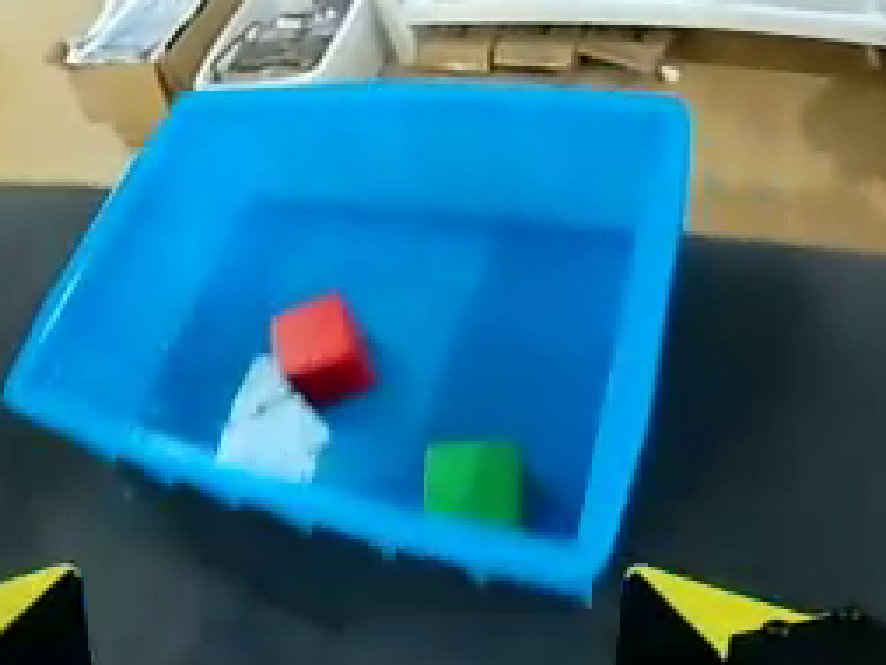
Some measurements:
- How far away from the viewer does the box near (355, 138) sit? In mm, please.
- 311mm
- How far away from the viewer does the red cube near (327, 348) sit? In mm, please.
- 272mm
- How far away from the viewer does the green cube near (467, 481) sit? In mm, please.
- 245mm
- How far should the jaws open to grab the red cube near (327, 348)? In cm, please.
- 3.4cm
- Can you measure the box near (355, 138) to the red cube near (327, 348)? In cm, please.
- 9.7cm
